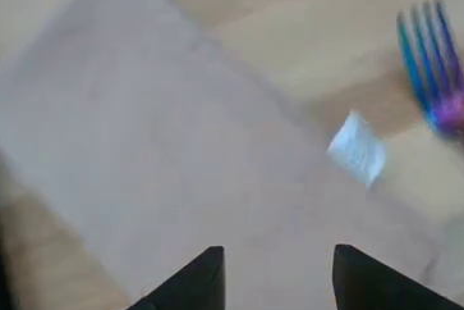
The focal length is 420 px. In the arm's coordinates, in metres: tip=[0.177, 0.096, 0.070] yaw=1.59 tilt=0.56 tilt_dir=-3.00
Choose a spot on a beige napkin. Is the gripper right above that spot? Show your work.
Beige napkin: pixel (159, 145)
Going straight down, the gripper lands at: (281, 270)
Offset right in the picture ≈ -0.061 m
Offset up in the picture ≈ 0.062 m
Picture right, in the arm's axes = (cos(yaw), sin(yaw)) = (cos(1.59), sin(1.59)) = (-0.019, 1.000)
Picture up, in the arm's axes = (-sin(yaw), cos(yaw)) = (-1.000, -0.019)
Move = offset right · picture right + offset up · picture up = -0.061 · (-0.019, 1.000) + 0.062 · (-1.000, -0.019) = (-0.061, -0.062) m
New position = tip + move = (0.177, 0.096) + (-0.061, -0.062) = (0.116, 0.034) m
Distance to move = √((-0.061)² + (-0.062)²) = 0.087 m
Lined up (within 0.02 m)? 0.087 ≥ 0.02, so no
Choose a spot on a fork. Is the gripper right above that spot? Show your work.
Fork: pixel (442, 91)
Going straight down, the gripper lands at: (281, 270)
Offset right in the picture ≈ 0.079 m
Offset up in the picture ≈ 0.084 m
Picture right, in the arm's axes = (cos(yaw), sin(yaw)) = (cos(1.59), sin(1.59)) = (-0.019, 1.000)
Picture up, in the arm's axes = (-sin(yaw), cos(yaw)) = (-1.000, -0.019)
Move = offset right · picture right + offset up · picture up = 0.079 · (-0.019, 1.000) + 0.084 · (-1.000, -0.019) = (-0.086, 0.077) m
New position = tip + move = (0.177, 0.096) + (-0.086, 0.077) = (0.091, 0.173) m
Distance to move = √((-0.086)² + 0.077²) = 0.115 m
Lined up (within 0.02 m)? 0.115 ≥ 0.02, so no
